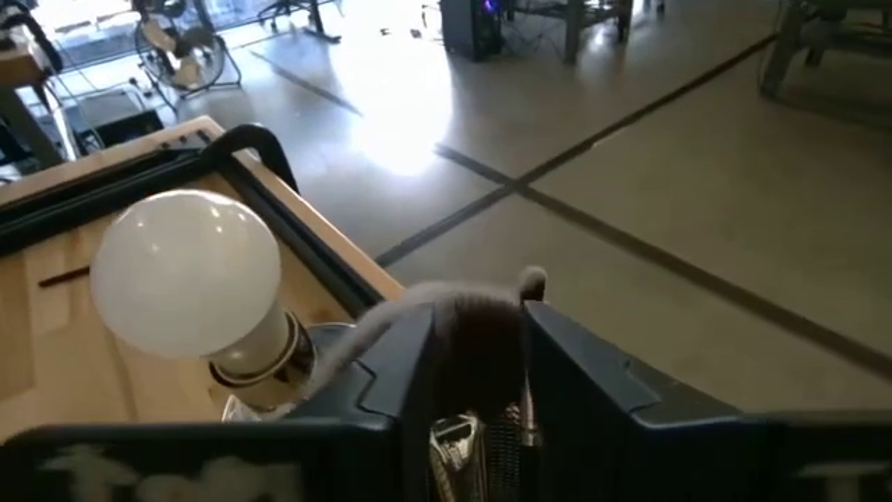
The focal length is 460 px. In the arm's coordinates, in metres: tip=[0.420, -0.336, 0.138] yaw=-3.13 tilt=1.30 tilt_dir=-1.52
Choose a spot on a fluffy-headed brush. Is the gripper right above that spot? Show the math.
Fluffy-headed brush: at (467, 328)
Spot straight below the gripper: (492, 369)
Error right in the picture ≈ -0.006 m
Error up in the picture ≈ 0.007 m
Picture right, in the arm's axes = (cos(yaw), sin(yaw)) = (cos(-3.13), sin(-3.13)) = (-1.000, -0.012)
Picture up, in the arm's axes = (-sin(yaw), cos(yaw)) = (0.012, -1.000)
Move = error right · picture right + error up · picture up = -0.006 · (-1.000, -0.012) + 0.007 · (0.012, -1.000) = (0.006, -0.007) m
Goal = tip + move = (0.420, -0.336) + (0.006, -0.007) = (0.426, -0.343) m
Length of the move = √(0.006² + (-0.007)²) = 0.009 m
Lined up (within 0.02 m)? 0.009 < 0.02, so yes
